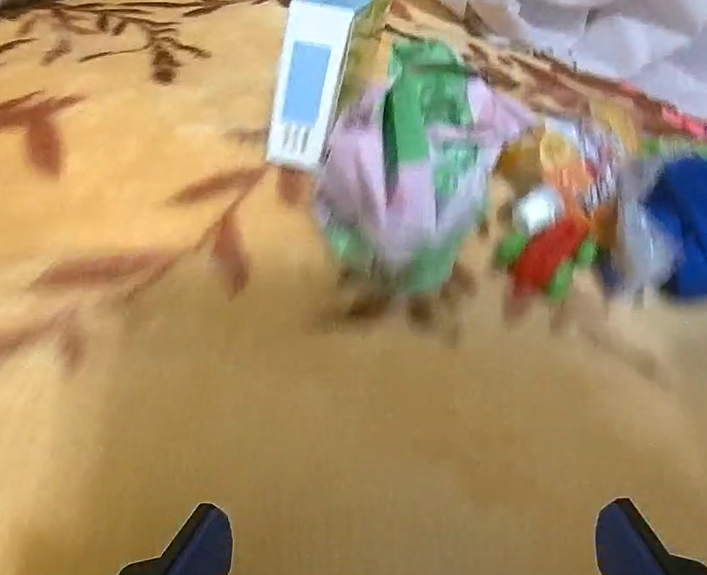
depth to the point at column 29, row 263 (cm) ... 20.5
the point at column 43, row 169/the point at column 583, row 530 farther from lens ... point at column 43, row 169
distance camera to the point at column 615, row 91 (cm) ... 53.4
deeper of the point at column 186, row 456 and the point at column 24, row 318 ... point at column 24, row 318
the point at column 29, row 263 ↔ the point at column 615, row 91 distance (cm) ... 58.4
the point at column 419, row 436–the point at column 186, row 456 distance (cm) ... 7.2
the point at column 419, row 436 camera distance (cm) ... 16.2
